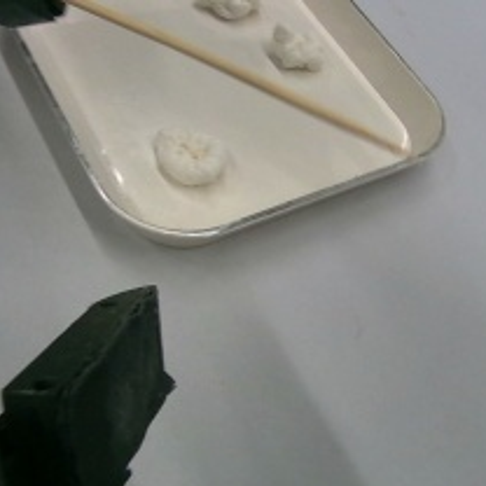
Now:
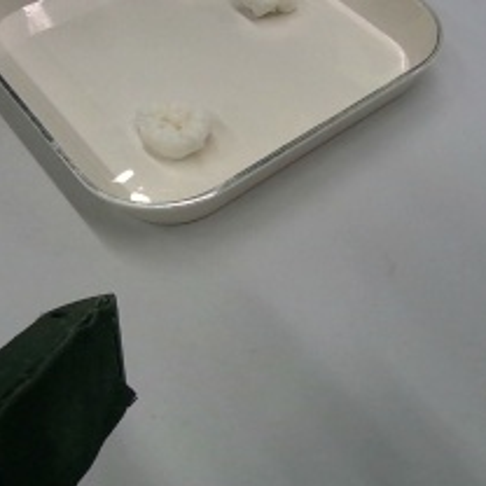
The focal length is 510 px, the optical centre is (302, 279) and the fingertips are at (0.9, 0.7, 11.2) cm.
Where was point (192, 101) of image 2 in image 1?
[212, 134]
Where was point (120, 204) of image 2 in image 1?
[129, 220]
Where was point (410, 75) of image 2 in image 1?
[413, 162]
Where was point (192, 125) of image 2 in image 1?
[209, 158]
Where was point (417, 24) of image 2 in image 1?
[424, 114]
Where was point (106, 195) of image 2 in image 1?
[118, 208]
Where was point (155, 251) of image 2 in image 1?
[149, 268]
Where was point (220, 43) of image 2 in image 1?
[245, 84]
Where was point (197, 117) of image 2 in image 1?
[215, 153]
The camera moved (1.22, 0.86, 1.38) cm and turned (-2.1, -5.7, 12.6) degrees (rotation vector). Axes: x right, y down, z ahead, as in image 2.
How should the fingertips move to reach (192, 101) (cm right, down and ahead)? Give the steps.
In image 1: (212, 134)
Lens distortion: small
Corrected for the turn = (212, 134) rotated by (2.1, 5.7, -12.6) degrees = (231, 134)
Shift in x = 231 - 192 = 39 px
Pixels from centre = 231 - 302 = -71 px
Depth = (focal length × move right - pixels from centre × move ahead) / shift = (510 × 1.22 - (-71) × 1.38) / 39 = (622.2 - (-97.98)) / 39 = 720.18 / 39 = 18.5 cm
Right of the camera = (x - centre x) × depth / focal length = (192 - 302) × 18.5 / 510 = -4.0 cm
Down from the camera = (y - centre y) × depth / focal length = (101 - 279) × 18.5 / 510 = -6.5 cm
From the fingertips = (right, down, depth) - fingertips = (-4.0, -6.5, 18.5) - (0.9, 0.7, 11.2) = (-4.9, -7.2, 7.3) cm
Would closing now pinch that exact spot? no
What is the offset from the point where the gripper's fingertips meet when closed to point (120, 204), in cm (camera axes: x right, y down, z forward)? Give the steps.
In image 1: (129, 220)
Lens distortion: small
Corrected for the turn = (129, 220) rotated by (2.1, 5.7, -12.6) degrees = (173, 236)
Shift in x = 173 - 120 = 53 px
Pixels from centre = 173 - 302 = -129 px
Depth = (focal length × move right - pixels from centre × move ahead) / shift = (510 × 1.22 - (-129) × 1.38) / 53 = (622.2 - (-178.02)) / 53 = 800.22 / 53 = 15.1 cm
Right of the camera = (x - centre x) × depth / focal length = (120 - 302) × 15.1 / 510 = -5.4 cm
Down from the camera = (y - centre y) × depth / focal length = (204 - 279) × 15.1 / 510 = -2.2 cm
From the fingertips = (right, down, depth) - fingertips = (-5.4, -2.2, 15.1) - (0.9, 0.7, 11.2) = (-6.3, -2.9, 3.9) cm
Would closing now pinch that exact spot? no
